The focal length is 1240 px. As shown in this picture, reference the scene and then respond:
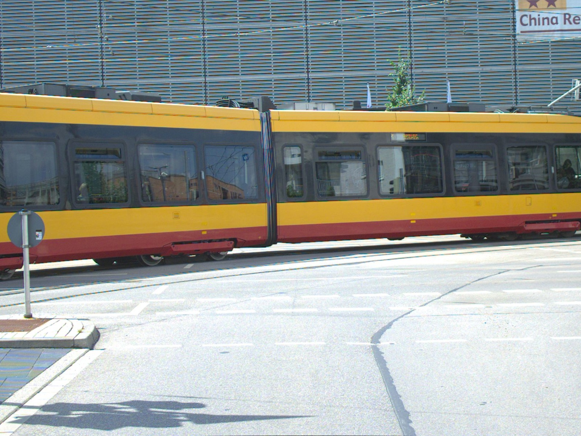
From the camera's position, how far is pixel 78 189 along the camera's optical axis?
913 inches

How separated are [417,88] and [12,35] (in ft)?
74.1

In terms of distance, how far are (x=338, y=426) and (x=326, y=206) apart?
20772mm

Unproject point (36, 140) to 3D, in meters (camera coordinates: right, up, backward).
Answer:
(-4.53, 1.38, -22.27)

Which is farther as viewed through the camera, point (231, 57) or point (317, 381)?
point (231, 57)

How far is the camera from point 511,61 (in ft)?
210

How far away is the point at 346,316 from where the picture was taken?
47.9 ft

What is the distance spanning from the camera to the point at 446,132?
101 feet

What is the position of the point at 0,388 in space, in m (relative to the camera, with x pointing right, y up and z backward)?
(-2.22, -1.30, -9.57)

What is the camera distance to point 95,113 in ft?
77.3

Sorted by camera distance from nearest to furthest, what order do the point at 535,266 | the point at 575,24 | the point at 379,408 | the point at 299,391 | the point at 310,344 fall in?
the point at 379,408 < the point at 299,391 < the point at 310,344 < the point at 535,266 < the point at 575,24

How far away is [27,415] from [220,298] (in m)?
8.43

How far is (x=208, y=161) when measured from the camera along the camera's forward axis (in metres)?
29.4

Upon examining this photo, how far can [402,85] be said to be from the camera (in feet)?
211

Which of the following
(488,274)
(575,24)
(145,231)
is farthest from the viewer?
(575,24)

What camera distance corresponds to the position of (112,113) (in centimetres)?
2390

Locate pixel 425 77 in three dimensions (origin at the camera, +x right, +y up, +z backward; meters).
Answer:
(6.97, 7.22, -64.41)

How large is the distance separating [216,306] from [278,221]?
11845mm

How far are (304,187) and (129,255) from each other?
18.3 feet

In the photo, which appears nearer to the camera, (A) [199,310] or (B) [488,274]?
(A) [199,310]

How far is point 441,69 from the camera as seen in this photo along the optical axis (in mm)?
64182

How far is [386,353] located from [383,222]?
1818 cm

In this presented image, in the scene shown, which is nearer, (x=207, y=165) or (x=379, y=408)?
(x=379, y=408)
